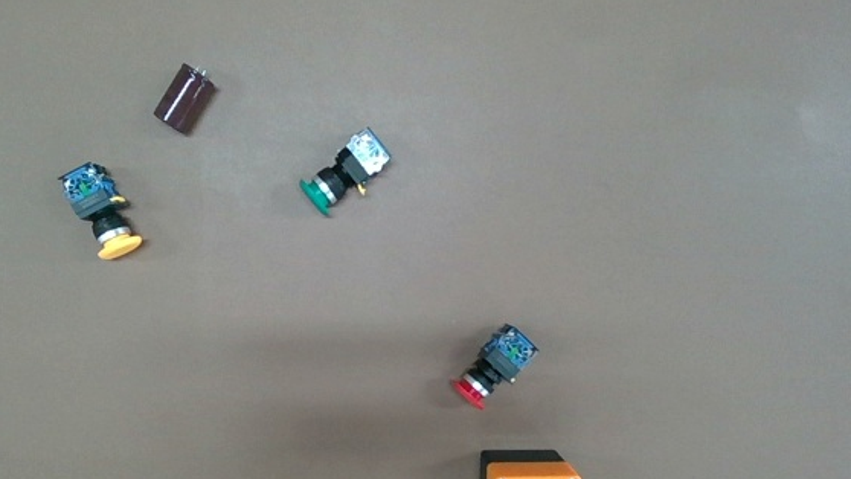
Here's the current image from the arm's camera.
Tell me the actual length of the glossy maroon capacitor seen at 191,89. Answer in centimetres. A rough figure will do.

6 centimetres

